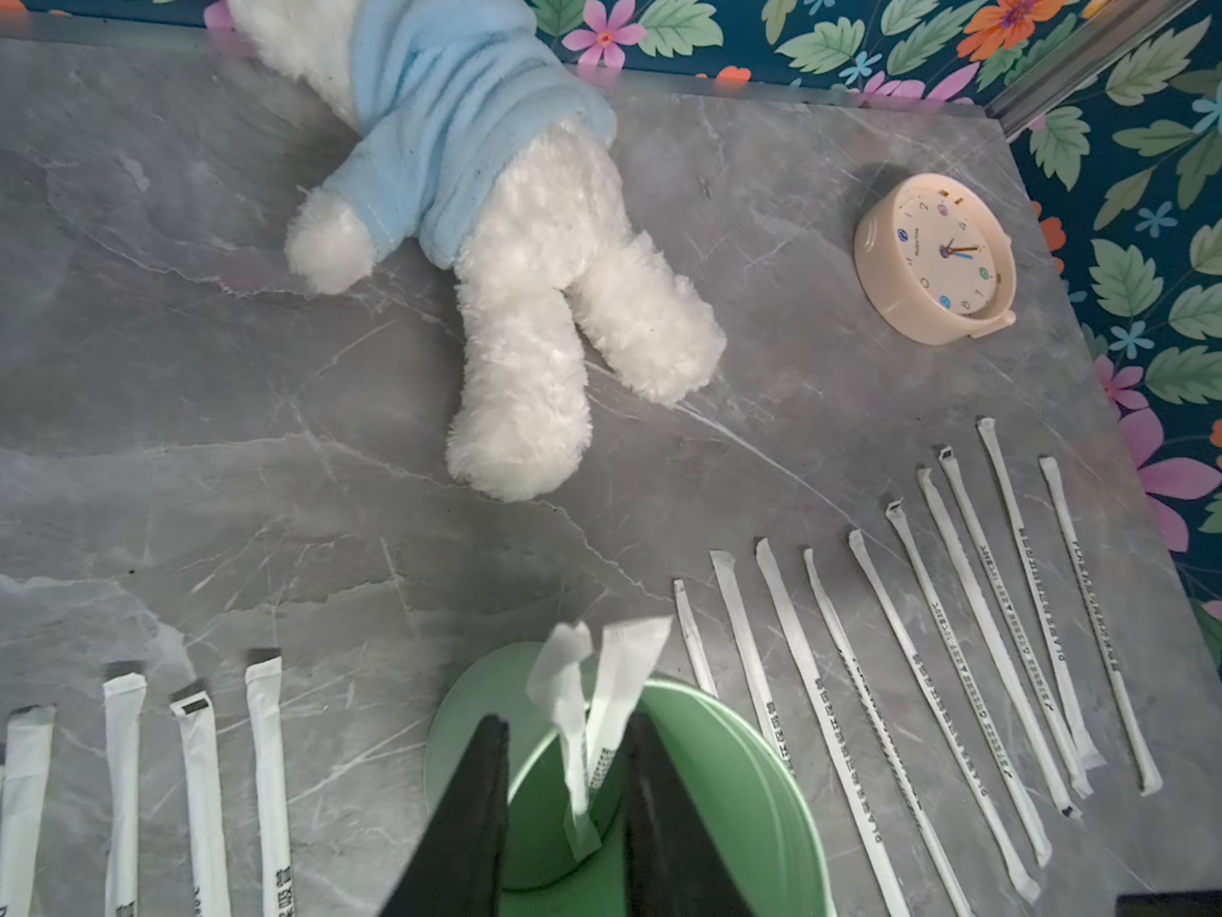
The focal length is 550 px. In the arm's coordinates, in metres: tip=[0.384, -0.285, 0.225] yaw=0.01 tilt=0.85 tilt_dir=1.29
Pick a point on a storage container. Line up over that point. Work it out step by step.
Storage container: at (742, 785)
Going straight down, the gripper lands at: (447, 670)
Error right in the picture ~ 0.076 m
Error up in the picture ~ -0.025 m
Picture right, in the arm's axes = (cos(yaw), sin(yaw)) = (cos(0.01), sin(0.01)) = (1.000, 0.010)
Picture up, in the arm's axes = (-sin(yaw), cos(yaw)) = (-0.010, 1.000)
Move = error right * picture right + error up * picture up = 0.076 * (1.000, 0.010) + (-0.025) * (-0.010, 1.000) = (0.076, -0.024) m
New position = tip + move = (0.384, -0.285) + (0.076, -0.024) = (0.460, -0.309) m
Length of the move = sqrt(0.076**2 + (-0.024)**2) = 0.080 m
Lined up already (within 0.02 m)? 0.080 >= 0.02, so no
